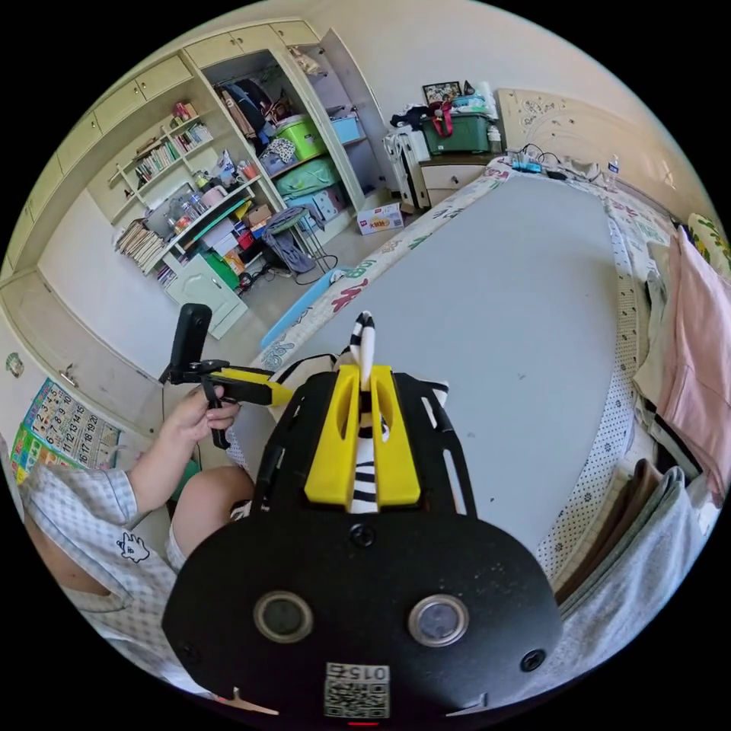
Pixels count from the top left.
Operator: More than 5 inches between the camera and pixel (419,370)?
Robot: yep
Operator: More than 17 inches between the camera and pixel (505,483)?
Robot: nope
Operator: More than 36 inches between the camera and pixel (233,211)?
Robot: yep
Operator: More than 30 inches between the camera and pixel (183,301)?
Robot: yep
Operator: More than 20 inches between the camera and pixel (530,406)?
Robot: nope
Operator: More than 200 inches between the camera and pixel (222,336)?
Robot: nope
